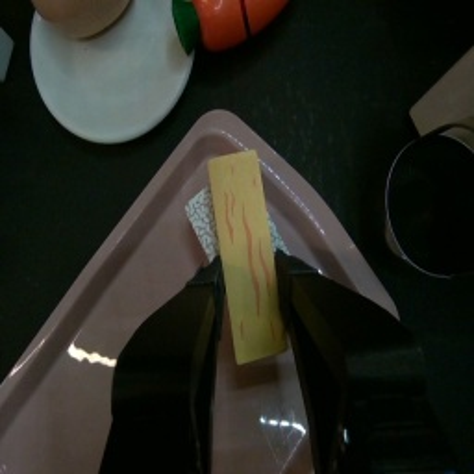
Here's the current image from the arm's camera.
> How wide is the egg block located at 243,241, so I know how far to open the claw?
around 2.4 centimeters
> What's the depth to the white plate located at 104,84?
around 18.0 centimeters
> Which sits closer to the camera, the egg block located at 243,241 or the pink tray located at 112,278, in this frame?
the egg block
